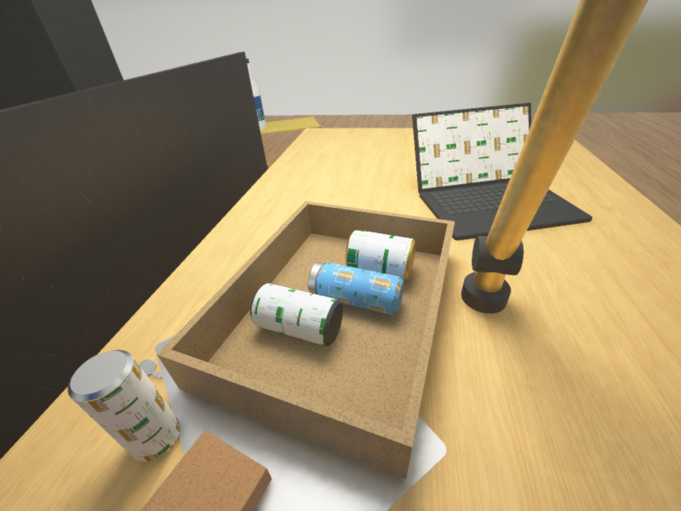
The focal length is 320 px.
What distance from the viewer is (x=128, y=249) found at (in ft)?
2.568

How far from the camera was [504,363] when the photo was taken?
0.430 meters

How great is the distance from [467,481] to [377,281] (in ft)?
0.838

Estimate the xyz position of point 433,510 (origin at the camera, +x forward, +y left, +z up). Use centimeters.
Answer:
(30.7, -9.0, -24.5)

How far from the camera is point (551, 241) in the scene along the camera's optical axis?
641 mm

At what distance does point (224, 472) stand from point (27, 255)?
1.815 ft

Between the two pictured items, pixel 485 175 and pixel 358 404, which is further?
pixel 485 175

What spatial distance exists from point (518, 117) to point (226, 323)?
842 millimetres

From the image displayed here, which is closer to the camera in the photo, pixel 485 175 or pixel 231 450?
pixel 231 450

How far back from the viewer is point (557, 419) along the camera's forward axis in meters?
0.368

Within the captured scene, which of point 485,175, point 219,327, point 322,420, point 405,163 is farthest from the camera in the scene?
point 405,163

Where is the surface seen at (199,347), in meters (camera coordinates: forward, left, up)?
(0.428, 0.188, -0.122)

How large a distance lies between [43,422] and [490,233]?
61.9 cm

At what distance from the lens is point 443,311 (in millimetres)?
509

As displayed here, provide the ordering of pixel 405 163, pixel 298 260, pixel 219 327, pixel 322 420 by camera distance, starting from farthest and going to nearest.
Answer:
pixel 405 163 > pixel 298 260 > pixel 219 327 > pixel 322 420

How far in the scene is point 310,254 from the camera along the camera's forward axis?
641 mm

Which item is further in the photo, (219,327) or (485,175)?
(485,175)

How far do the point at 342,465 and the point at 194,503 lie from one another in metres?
0.145

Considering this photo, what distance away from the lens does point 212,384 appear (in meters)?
0.369

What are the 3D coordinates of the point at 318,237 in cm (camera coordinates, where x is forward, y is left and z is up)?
(68.9, 4.7, 3.9)

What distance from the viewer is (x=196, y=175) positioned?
1.016 metres

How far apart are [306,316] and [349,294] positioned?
84mm

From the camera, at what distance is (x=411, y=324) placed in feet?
1.588
